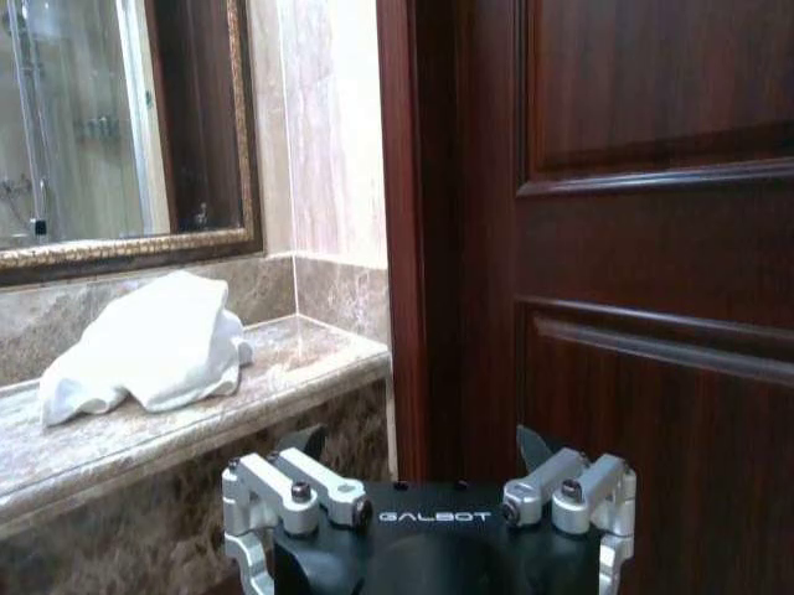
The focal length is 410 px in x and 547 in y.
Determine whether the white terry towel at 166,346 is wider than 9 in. no
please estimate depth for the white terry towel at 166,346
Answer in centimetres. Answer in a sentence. Looking through the camera, the white terry towel at 166,346 is about 57.7 cm away.
